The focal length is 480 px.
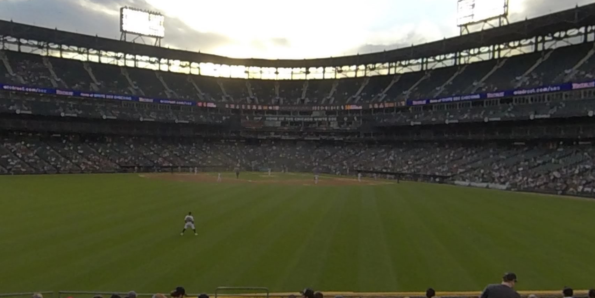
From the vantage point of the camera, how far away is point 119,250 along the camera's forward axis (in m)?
18.8

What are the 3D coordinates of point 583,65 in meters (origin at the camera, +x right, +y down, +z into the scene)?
(34.44, -10.03, 64.20)

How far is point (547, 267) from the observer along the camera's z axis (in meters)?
19.8

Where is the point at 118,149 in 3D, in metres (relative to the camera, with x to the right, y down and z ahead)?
(-28.95, 0.12, 73.63)

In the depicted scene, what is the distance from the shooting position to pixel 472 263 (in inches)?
774

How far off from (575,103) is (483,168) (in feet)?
40.0

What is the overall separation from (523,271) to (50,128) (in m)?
69.7

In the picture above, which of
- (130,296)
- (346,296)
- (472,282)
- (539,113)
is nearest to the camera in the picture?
(130,296)

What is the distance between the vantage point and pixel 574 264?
20.4 meters

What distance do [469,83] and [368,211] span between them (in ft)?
172

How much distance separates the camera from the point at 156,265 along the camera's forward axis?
56.0 ft

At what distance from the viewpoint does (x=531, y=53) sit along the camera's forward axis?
75522 mm

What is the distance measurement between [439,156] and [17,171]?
191ft

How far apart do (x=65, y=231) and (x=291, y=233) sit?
1115cm

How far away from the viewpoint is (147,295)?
13.7 meters

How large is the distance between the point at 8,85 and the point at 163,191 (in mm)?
43709

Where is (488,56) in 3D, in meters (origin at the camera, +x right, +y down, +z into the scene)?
(30.53, -14.88, 83.77)

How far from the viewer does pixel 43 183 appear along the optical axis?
44342 millimetres

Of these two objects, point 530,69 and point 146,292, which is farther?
point 530,69

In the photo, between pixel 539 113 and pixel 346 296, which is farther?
pixel 539 113

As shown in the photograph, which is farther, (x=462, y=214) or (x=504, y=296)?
(x=462, y=214)

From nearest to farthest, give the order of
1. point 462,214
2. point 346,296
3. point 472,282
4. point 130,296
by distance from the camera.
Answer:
point 130,296 → point 346,296 → point 472,282 → point 462,214
